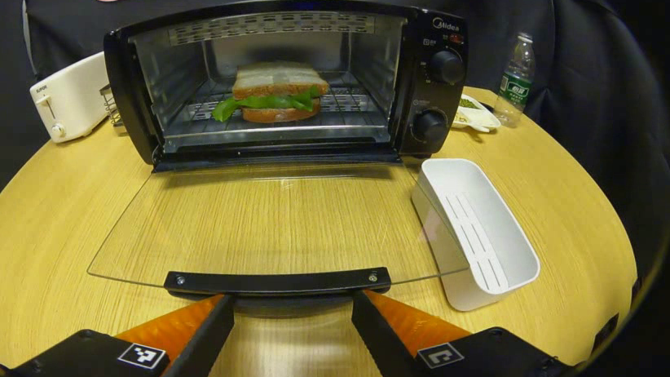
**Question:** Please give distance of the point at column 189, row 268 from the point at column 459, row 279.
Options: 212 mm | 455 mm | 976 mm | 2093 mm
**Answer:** 212 mm

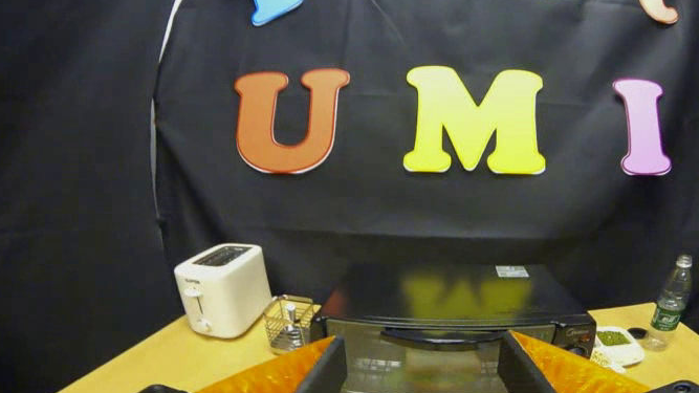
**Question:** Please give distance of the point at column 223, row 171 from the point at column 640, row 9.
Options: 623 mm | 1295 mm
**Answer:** 1295 mm

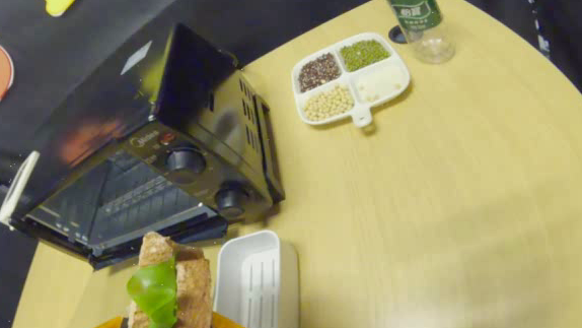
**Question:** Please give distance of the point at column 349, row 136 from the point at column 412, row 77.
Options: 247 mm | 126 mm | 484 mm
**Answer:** 126 mm

